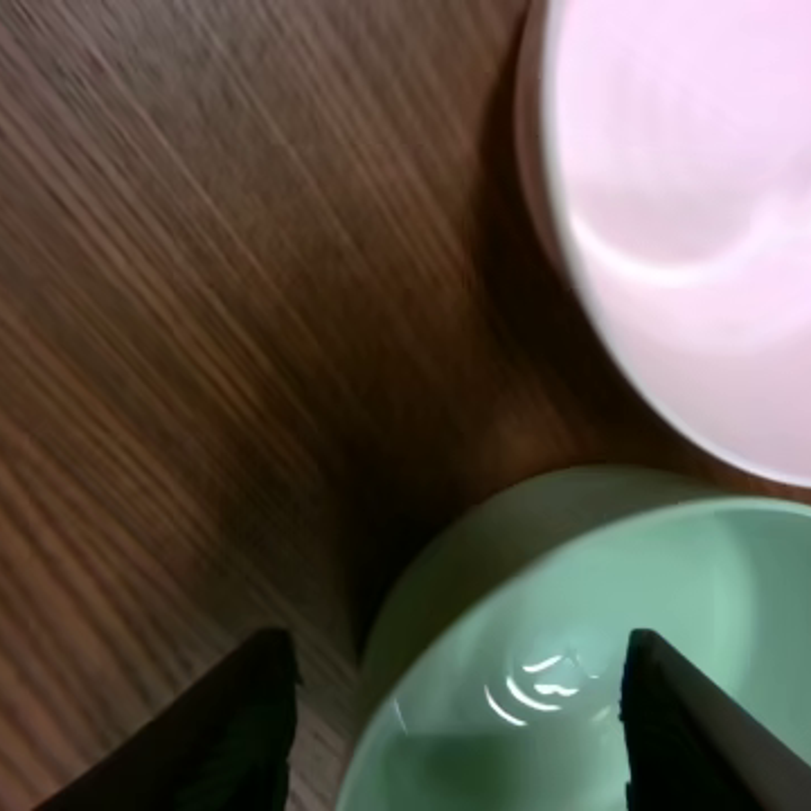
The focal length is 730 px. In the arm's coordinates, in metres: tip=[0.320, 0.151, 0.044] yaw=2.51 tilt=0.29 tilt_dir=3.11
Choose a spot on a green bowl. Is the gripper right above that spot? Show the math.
Green bowl: at (510, 645)
Going straight down, the gripper lands at: (390, 491)
Offset right in the image ≈ 0.027 m
Offset up in the image ≈ -0.041 m
Image right, in the arm's axes = (cos(yaw), sin(yaw)) = (cos(2.51), sin(2.51)) = (-0.807, 0.590)
Image up, in the arm's axes = (-sin(yaw), cos(yaw)) = (-0.590, -0.807)
Move = offset right · image right + offset up · image up = 0.027 · (-0.807, 0.590) + (-0.041) · (-0.590, -0.807) = (0.002, 0.049) m
Target = tip + move = (0.320, 0.151) + (0.002, 0.049) = (0.322, 0.200) m
Distance to move = √(0.002² + 0.049²) = 0.049 m
Lined up (within 0.02 m)? 0.049 ≥ 0.02, so no
